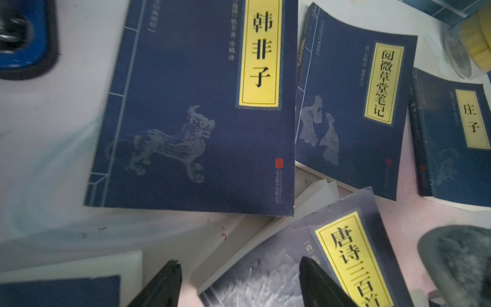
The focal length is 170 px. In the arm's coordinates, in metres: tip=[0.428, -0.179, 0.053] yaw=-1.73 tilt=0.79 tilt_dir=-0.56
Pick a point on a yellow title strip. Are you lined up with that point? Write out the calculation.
Yellow title strip: at (353, 262)
Where the gripper would land if lowered vertically: (223, 249)
Gap right in the picture: about 0.089 m
Gap up in the picture: about -0.009 m
Picture right, in the arm's axes = (cos(yaw), sin(yaw)) = (cos(-1.73), sin(-1.73)) = (-0.159, -0.987)
Picture up, in the arm's axes = (-sin(yaw), cos(yaw)) = (0.987, -0.159)
Move = gap right * picture right + gap up * picture up = 0.089 * (-0.159, -0.987) + (-0.009) * (0.987, -0.159) = (-0.023, -0.086) m
New position = tip + move = (0.428, -0.179) + (-0.023, -0.086) = (0.405, -0.265) m
Distance to move = sqrt((-0.023)^2 + (-0.086)^2) = 0.089 m
Lined up (within 0.02 m)? 0.089 >= 0.02, so no
